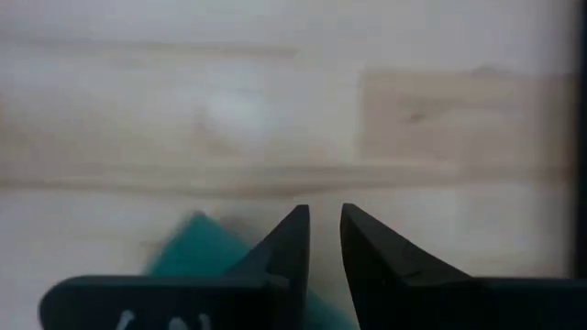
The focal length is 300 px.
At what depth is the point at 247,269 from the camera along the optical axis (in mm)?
62

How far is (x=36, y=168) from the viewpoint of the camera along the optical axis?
14.8 cm

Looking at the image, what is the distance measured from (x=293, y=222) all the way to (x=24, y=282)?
0.506 ft

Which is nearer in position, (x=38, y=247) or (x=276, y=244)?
(x=276, y=244)

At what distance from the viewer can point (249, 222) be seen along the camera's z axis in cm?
14.7

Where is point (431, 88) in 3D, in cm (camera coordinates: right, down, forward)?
(6.6, -3.9, 14.7)

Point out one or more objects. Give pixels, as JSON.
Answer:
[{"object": "cup", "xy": [198, 252]}]

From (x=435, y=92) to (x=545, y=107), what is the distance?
5.5 cm

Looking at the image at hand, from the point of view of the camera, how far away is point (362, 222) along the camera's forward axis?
0.088m

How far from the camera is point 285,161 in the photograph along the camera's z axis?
0.148 meters

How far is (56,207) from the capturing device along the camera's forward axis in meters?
0.148

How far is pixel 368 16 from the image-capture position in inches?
5.81

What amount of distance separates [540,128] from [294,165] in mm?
123

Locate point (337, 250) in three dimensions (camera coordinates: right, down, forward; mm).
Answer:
(20, 41, 147)

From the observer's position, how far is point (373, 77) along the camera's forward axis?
147 millimetres

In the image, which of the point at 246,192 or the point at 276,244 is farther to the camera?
the point at 246,192

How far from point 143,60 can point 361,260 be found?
14.1cm
